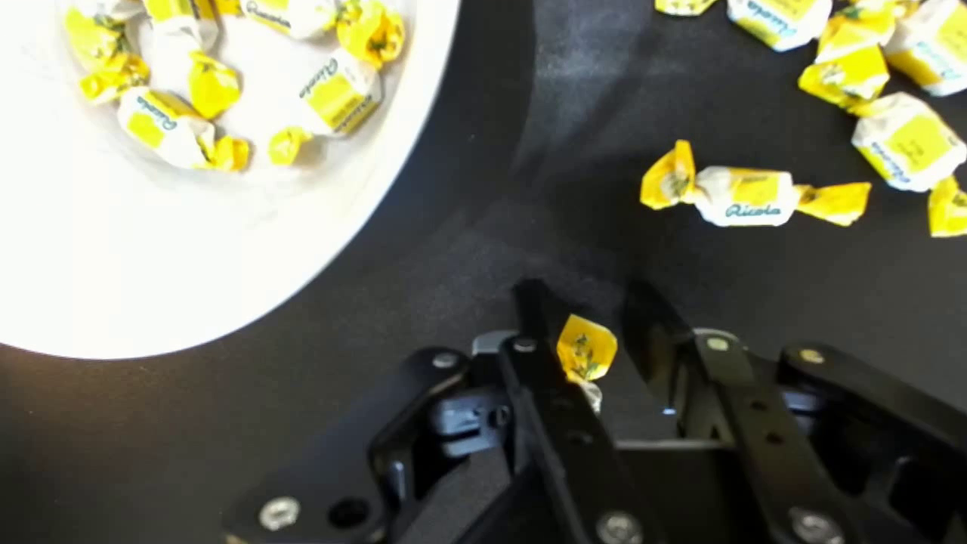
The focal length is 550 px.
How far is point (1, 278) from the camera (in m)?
0.12
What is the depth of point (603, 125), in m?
0.16
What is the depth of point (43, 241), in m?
0.14
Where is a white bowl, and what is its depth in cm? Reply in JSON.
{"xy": [156, 251], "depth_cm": 14.8}
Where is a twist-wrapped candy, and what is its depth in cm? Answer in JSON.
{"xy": [162, 123], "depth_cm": 15.9}
